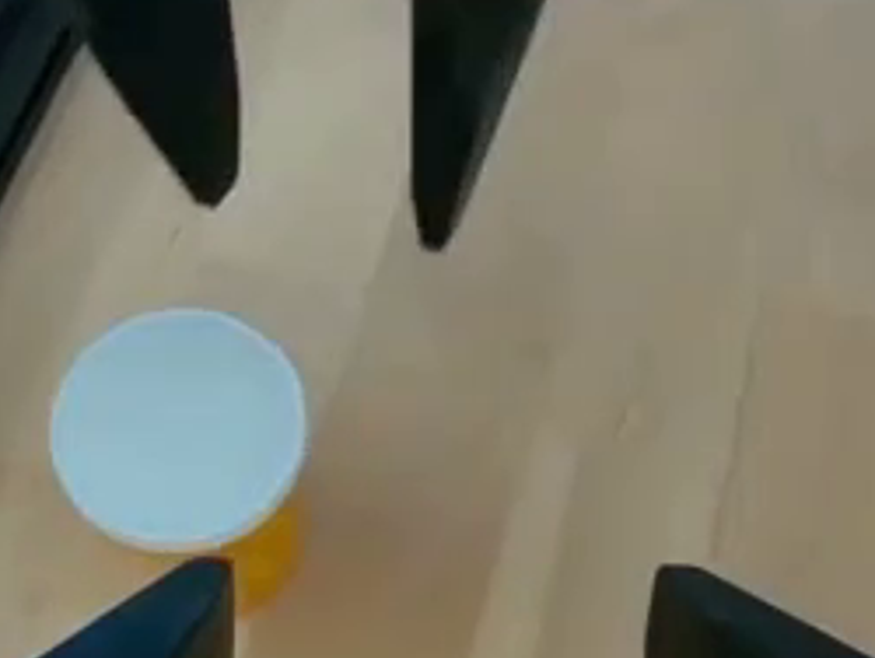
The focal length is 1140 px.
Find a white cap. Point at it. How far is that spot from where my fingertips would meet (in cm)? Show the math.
Where the fingertips would meet: at (447, 618), depth ~ 11.0 cm
White cap: at (180, 411), depth ~ 19.8 cm
Ahead = object depth - fingertip depth = 19.8 - 11.0 = 8.8 cm
Right of the fingertips ~ -3.8 cm
Down from the fingertips ~ -2.1 cm
Distance = sqrt(ahead**2 + right**2 + down**2) = sqrt(8.8**2 + (-3.8)**2 + (-2.1)**2) = 9.8 cm
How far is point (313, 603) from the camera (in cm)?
25.3
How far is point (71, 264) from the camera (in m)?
0.289
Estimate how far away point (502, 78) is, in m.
0.157
